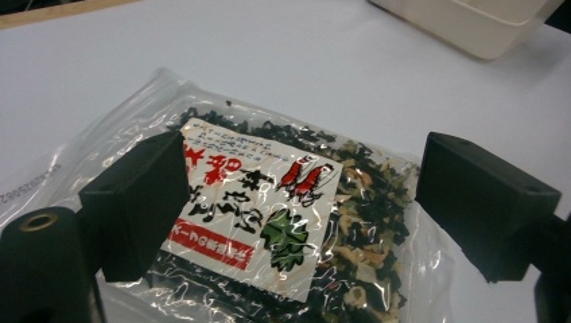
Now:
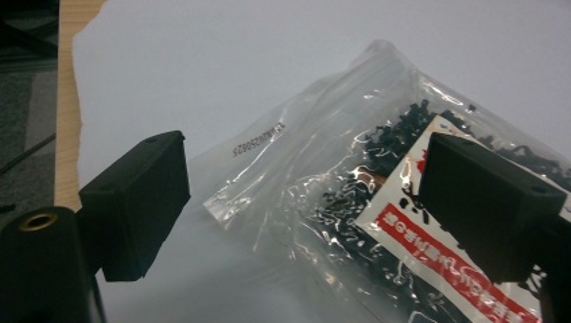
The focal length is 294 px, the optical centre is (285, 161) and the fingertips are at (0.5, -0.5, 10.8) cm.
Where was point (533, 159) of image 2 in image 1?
[273, 129]
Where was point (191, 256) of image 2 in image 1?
out of view
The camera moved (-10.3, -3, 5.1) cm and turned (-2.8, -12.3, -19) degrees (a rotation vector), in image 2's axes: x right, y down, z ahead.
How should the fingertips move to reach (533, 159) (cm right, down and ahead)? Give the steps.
Match in image 1: (273, 129)
Lens distortion: small
With the camera's turn undone = (273, 129) rotated by (2.8, 12.3, 19) degrees = (349, 122)
Shift in x = 349 - 533 = -184 px
Pixels from centre = 349 - 285 = 64 px
Depth = (focal length * move right - pixels from centre * move ahead) / shift = (294 * (-10.3) - 64 * 5.1) / (-184) = (-3028.2 - 326.4) / (-184) = -3354.6 / (-184) = 18.2 cm
Right of the camera ~ 15.6 cm
Down from the camera ~ -0.2 cm
Offset = (right, down, depth) - fingertips = (15.6, -0.2, 18.2) - (0.5, -0.5, 10.8) = (15.1, 0.3, 7.4) cm
Between the fingers? no
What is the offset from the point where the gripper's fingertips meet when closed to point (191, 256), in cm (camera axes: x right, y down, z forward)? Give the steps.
Match in image 1: out of view, so can't triangulate
Estimated depth ~ 13.1 cm
Right of the camera = (x - centre x) * depth / focal length = (191 - 285) * 13.1 / 294 = -4.2 cm
Down from the camera = (y - centre y) * depth / focal length = (256 - 161) * 13.1 / 294 = 4.2 cm
Offset = (right, down, depth) - fingertips = (-4.2, 4.2, 13.1) - (0.5, -0.5, 10.8) = (-4.7, 4.7, 2.3) cm
Between the fingers? no
